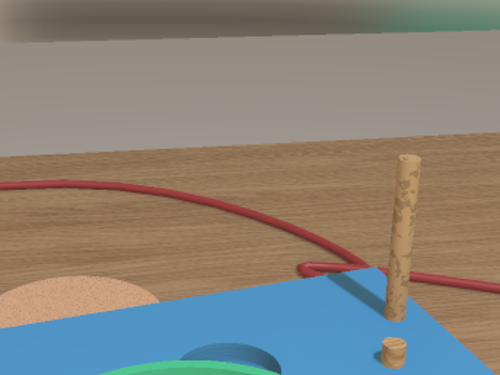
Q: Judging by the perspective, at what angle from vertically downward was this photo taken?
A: 68°.
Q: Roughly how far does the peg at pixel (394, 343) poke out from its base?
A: 0.8 centimetres.
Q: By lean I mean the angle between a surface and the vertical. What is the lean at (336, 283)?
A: 90°.
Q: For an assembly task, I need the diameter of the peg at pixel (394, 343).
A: 0.9 centimetres.
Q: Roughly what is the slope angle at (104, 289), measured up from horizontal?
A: 0°.
